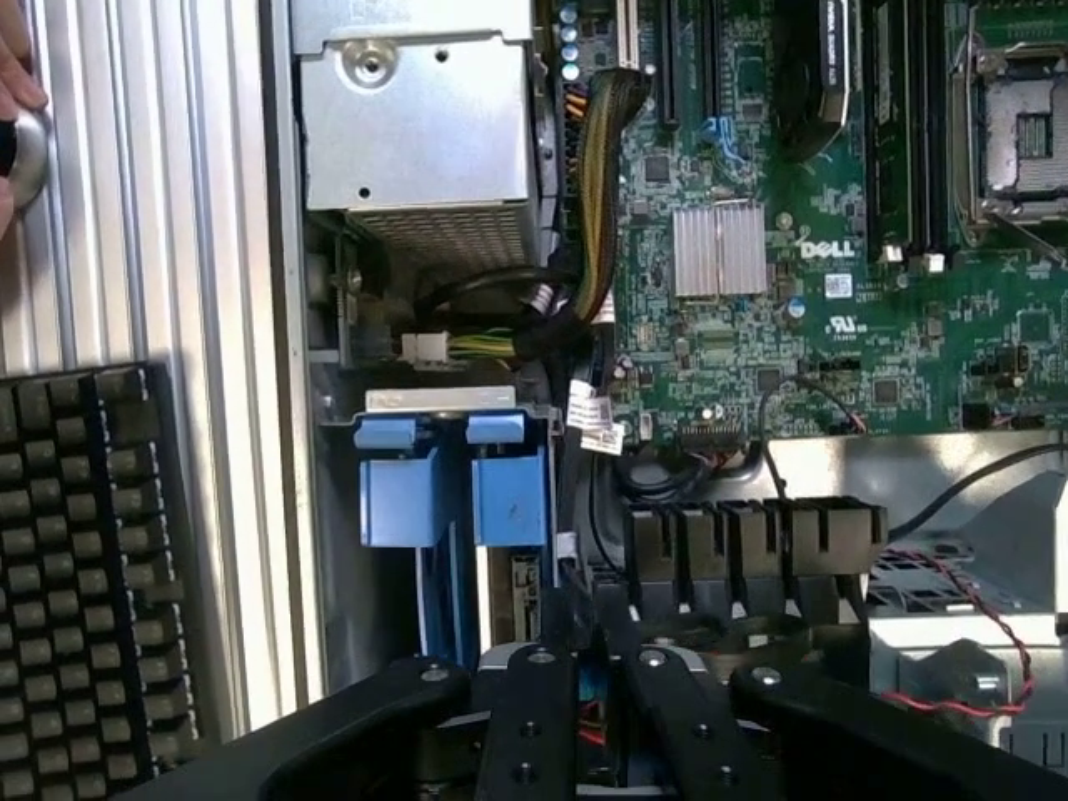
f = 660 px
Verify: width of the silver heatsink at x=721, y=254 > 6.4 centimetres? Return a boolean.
False
